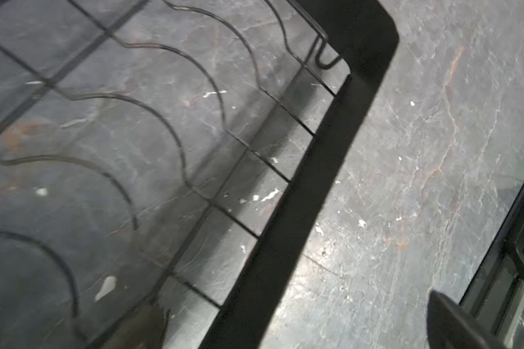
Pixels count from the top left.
My fingers need to get to the dish rack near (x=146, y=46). Left or right, up or down, forward or back, by how much each?
=> 91 mm left, 59 mm up, 113 mm forward
